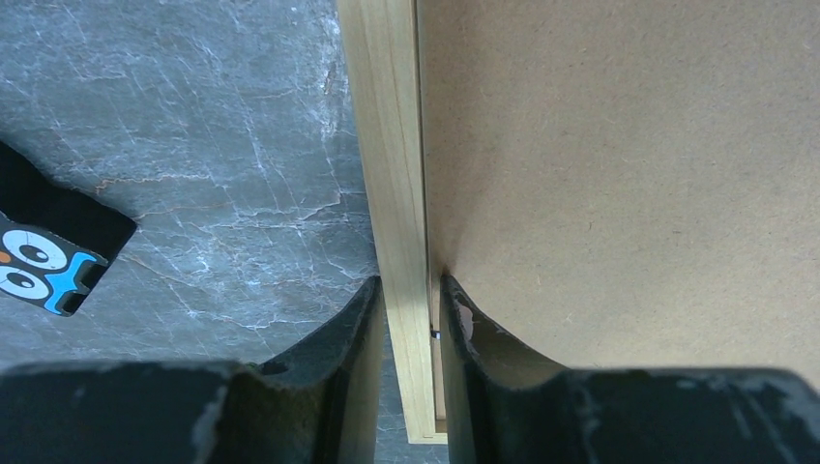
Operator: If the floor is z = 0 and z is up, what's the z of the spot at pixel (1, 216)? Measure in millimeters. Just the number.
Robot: 19
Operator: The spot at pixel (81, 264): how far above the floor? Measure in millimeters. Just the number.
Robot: 19
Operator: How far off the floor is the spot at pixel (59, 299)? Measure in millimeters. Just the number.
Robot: 19
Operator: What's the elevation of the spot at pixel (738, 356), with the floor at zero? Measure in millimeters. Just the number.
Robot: 0
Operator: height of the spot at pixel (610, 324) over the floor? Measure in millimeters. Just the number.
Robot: 0
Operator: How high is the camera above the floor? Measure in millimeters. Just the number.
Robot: 106
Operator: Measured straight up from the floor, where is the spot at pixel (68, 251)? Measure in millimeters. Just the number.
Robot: 18
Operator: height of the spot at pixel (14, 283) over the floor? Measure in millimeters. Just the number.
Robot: 19
